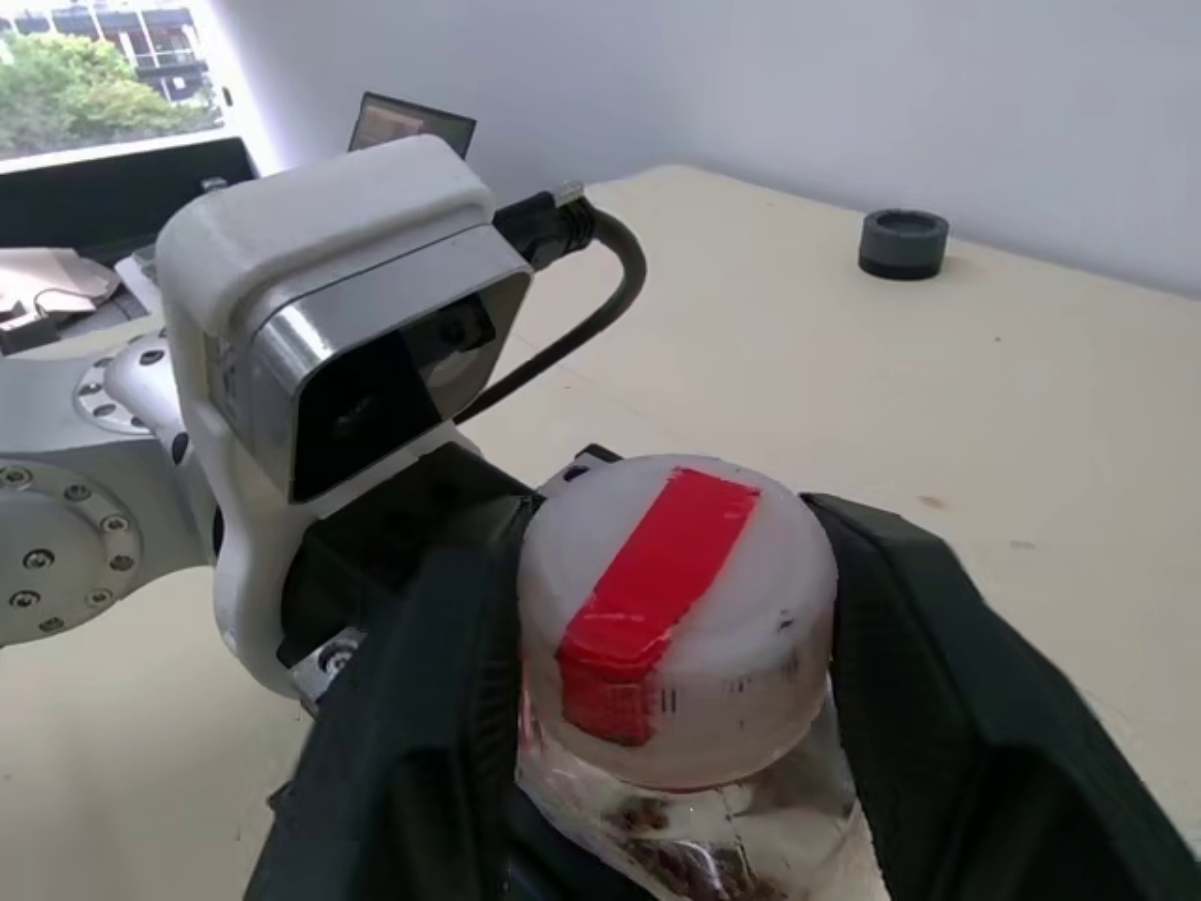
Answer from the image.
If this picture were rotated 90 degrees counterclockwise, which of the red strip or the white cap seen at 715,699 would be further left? The red strip.
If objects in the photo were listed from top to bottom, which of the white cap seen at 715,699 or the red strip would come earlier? The red strip.
